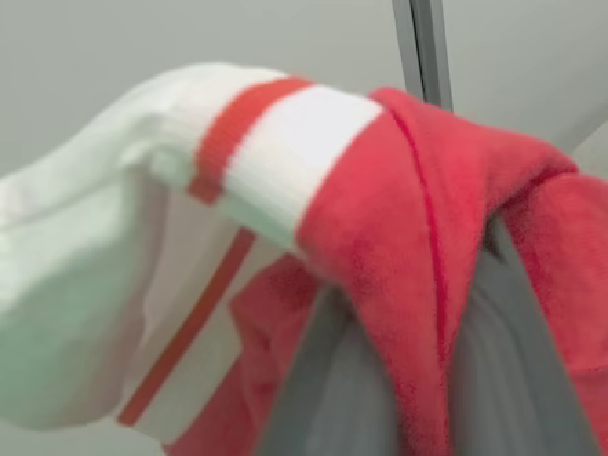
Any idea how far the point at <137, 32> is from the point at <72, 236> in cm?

50 centimetres

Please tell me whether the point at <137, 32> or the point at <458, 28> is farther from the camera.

the point at <458, 28>

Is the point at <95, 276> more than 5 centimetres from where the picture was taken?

yep

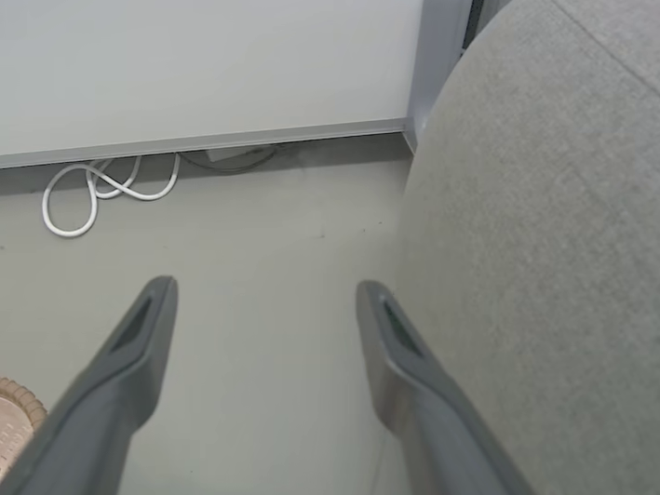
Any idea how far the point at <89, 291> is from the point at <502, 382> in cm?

48 centimetres

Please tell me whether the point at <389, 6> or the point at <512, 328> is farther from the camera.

the point at <389, 6>

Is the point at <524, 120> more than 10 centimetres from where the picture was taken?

yep

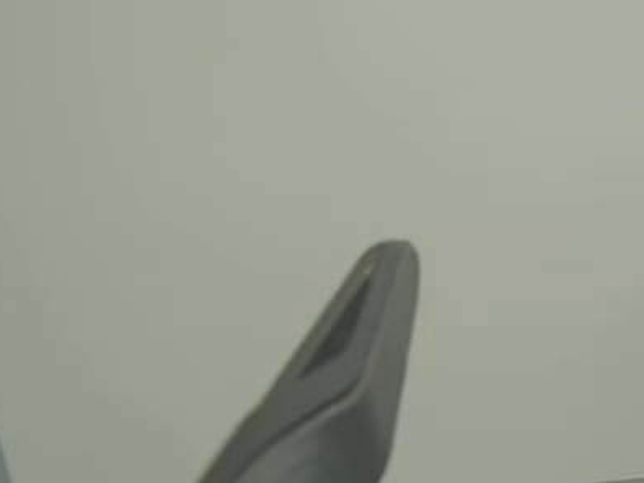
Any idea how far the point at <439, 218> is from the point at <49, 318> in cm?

32 centimetres

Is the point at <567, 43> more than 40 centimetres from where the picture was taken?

yep

